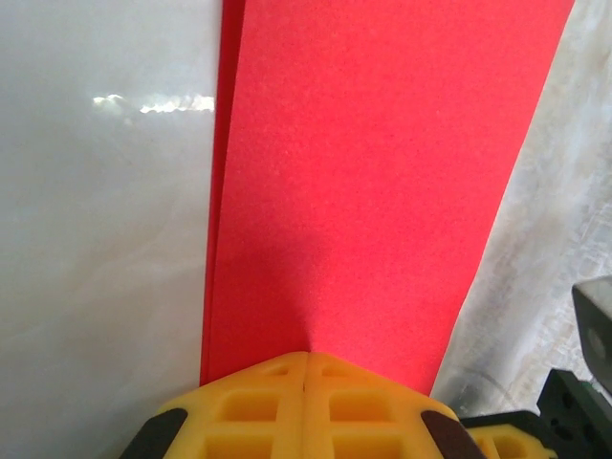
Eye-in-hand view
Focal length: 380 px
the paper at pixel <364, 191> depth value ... 7.7 cm
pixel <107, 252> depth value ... 4.9 cm
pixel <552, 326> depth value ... 21.7 cm
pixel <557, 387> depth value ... 15.2 cm
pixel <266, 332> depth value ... 7.5 cm
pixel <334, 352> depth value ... 9.1 cm
